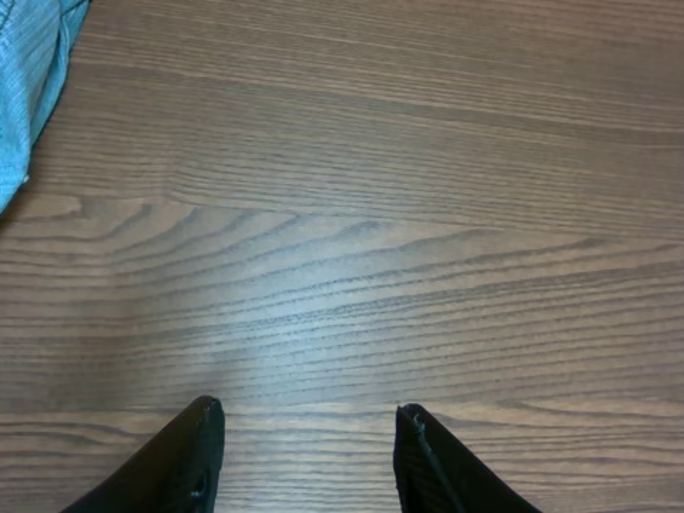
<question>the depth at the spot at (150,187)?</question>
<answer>0.279 m</answer>
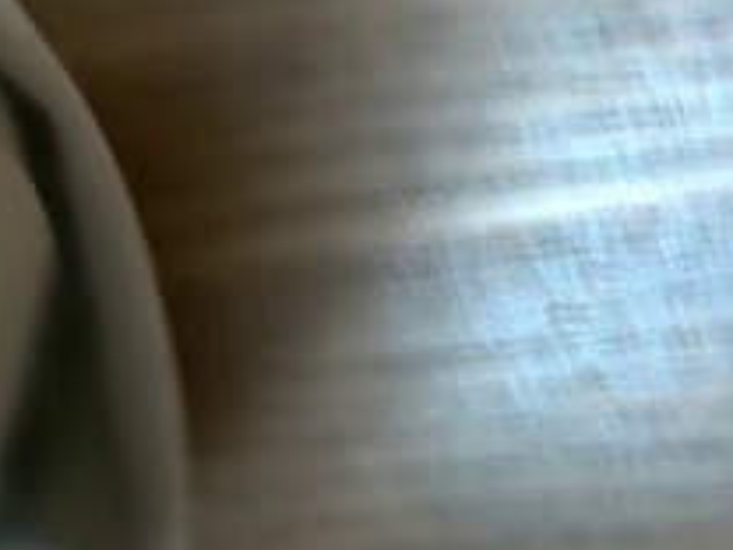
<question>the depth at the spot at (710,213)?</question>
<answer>0.107 m</answer>
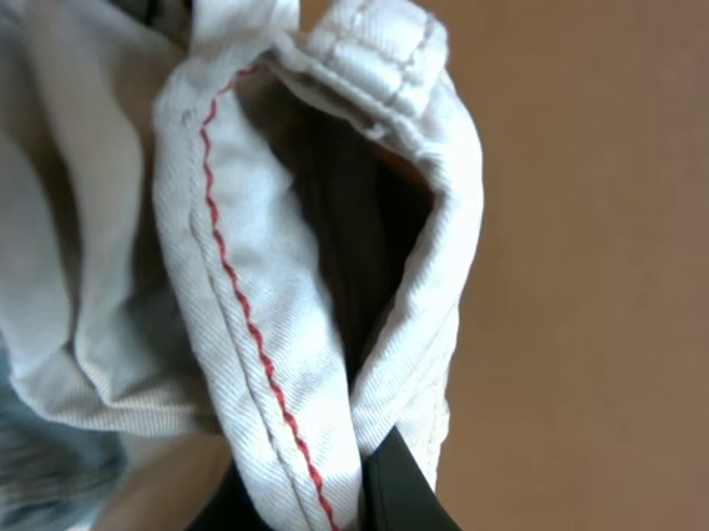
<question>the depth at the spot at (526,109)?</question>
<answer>0.268 m</answer>
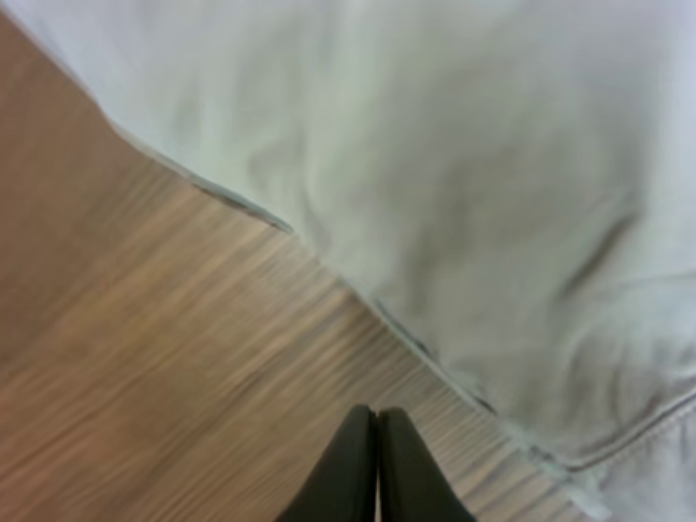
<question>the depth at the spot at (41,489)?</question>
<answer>0.223 m</answer>
